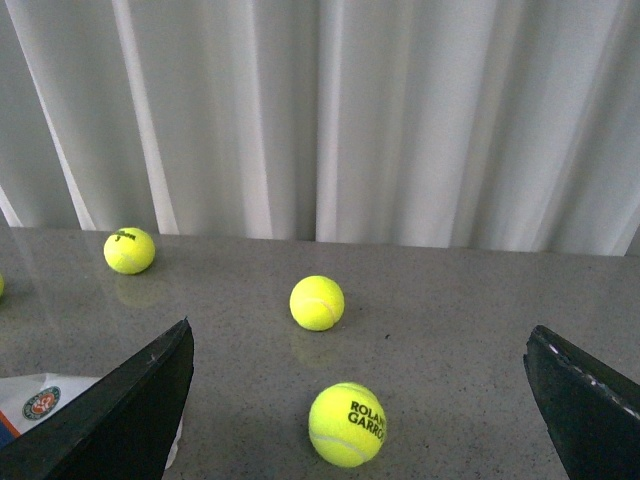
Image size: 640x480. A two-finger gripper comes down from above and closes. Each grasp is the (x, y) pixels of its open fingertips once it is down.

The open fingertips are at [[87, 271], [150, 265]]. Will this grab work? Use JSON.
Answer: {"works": false, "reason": "misses"}

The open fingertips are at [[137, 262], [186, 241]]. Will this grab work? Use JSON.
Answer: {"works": false, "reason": "slips"}

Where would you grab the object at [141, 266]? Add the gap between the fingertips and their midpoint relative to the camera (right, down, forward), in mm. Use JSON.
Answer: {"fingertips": [[102, 261], [155, 241]], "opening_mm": 81, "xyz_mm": [-282, 9, 587]}

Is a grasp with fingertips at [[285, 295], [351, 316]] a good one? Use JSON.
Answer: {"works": true}

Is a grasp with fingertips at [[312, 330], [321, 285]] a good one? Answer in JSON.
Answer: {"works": true}

